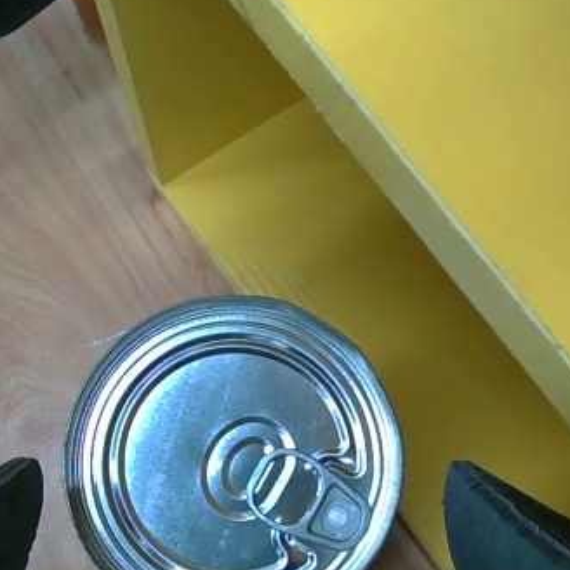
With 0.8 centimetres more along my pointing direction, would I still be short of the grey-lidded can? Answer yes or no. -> Yes.
